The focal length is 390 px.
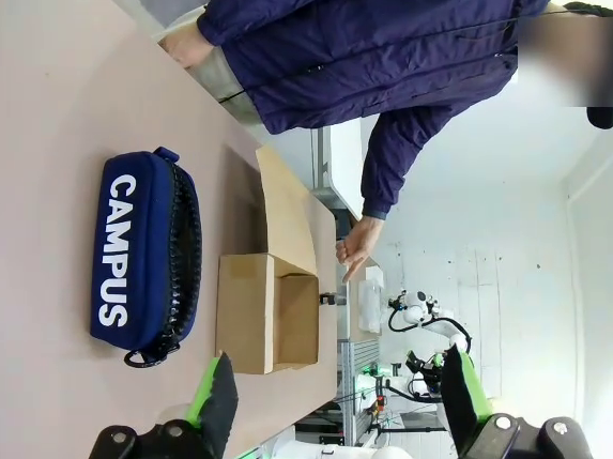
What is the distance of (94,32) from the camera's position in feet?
1.20

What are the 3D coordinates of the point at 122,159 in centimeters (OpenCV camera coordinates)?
(-19.3, -7.4, 37.2)

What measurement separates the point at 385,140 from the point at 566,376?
3.28 metres

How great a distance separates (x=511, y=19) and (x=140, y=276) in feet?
2.29

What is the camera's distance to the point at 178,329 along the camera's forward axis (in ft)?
1.16

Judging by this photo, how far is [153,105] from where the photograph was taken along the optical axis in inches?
18.65

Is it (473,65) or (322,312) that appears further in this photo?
(322,312)

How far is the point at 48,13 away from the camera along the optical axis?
297mm

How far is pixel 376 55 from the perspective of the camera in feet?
2.01

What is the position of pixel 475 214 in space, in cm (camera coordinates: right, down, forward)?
(156.0, -14.7, 334.8)

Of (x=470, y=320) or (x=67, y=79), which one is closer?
(x=67, y=79)

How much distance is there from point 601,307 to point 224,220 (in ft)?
10.32

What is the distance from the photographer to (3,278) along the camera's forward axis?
259mm

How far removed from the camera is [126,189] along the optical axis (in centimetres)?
35.9

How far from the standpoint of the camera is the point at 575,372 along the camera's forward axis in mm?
2776

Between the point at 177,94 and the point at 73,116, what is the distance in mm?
203

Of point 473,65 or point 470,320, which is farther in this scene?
point 470,320
